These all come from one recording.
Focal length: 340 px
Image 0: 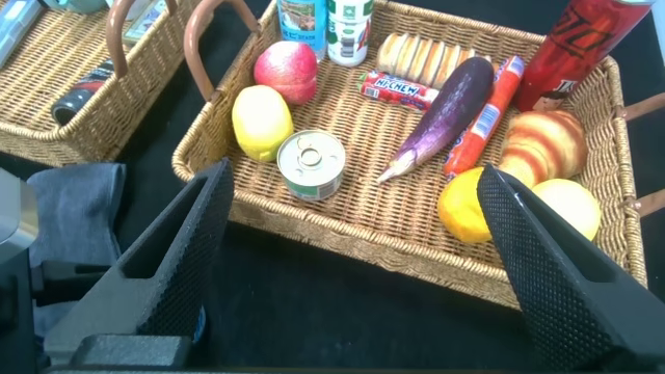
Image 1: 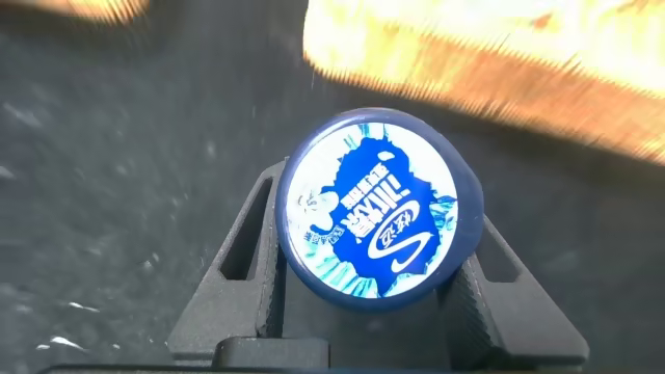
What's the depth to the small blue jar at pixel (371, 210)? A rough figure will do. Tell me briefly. 79 millimeters.
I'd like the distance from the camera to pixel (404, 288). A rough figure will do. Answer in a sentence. Pixel (404, 288) sits about 78 millimeters away.
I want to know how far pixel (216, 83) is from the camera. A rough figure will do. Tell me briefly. 213 millimeters.
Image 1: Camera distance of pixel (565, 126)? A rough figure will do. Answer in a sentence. Its depth is about 208 millimeters.
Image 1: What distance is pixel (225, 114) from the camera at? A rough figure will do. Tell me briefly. About 210 millimeters.
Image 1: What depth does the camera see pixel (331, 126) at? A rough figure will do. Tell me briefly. Close to 81 millimeters.
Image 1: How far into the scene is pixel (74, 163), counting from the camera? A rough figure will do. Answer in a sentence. Its depth is about 198 millimeters.
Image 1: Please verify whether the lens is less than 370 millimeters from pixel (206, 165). Yes
